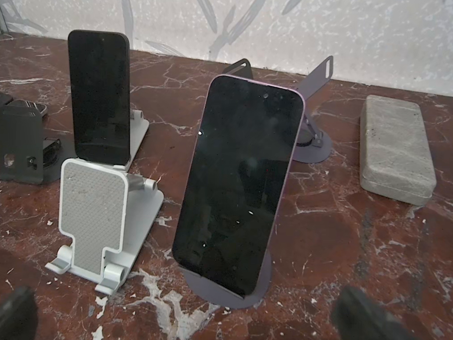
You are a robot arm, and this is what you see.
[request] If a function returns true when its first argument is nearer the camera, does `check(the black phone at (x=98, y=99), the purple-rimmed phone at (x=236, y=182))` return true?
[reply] no
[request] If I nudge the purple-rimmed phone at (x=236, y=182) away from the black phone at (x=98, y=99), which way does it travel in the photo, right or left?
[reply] right
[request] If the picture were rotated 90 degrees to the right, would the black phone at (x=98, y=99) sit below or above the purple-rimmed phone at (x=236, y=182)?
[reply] above
